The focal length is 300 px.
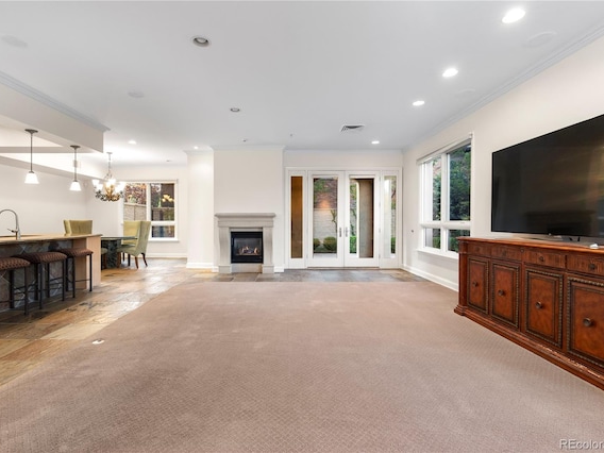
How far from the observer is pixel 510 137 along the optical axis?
12.1ft

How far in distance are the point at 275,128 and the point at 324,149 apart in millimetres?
1953

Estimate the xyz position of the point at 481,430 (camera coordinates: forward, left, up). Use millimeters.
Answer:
(1614, -938, -1073)

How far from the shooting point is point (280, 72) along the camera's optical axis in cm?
336

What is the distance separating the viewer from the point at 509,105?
373 centimetres

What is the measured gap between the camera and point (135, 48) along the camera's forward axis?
2811 millimetres

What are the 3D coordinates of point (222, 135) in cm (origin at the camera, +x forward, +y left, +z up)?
(579, 158, 179)

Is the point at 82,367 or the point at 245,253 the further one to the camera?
the point at 245,253

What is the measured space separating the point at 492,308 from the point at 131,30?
4347 millimetres

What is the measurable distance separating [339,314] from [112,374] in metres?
2.38

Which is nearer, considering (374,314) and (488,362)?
(488,362)

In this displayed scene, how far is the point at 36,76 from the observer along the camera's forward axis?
10.9 ft

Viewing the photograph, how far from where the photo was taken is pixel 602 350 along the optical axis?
81.4 inches

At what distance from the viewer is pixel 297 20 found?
248 cm

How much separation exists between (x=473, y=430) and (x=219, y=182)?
20.1 ft

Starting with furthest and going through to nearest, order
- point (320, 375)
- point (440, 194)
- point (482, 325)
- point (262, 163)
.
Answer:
point (262, 163)
point (440, 194)
point (482, 325)
point (320, 375)

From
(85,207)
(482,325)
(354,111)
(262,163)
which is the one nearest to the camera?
(482,325)

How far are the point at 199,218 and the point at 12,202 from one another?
4293 millimetres

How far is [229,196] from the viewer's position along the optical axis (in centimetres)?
668

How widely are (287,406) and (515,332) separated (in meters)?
2.31

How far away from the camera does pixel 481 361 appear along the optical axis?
96.5 inches

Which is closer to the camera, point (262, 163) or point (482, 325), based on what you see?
point (482, 325)

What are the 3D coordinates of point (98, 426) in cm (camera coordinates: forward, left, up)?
(154, 110, -108)
